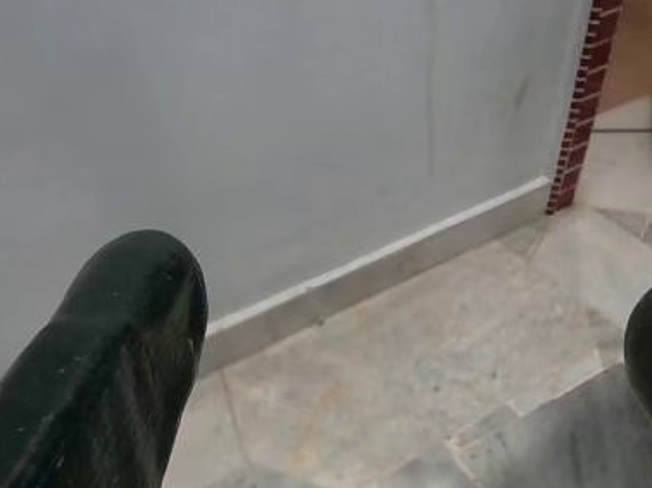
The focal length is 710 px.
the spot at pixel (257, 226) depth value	976 mm
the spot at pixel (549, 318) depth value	1123 mm
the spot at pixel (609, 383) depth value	1028 mm
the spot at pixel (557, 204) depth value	1294 mm
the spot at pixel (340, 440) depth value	979 mm
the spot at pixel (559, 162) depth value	1233 mm
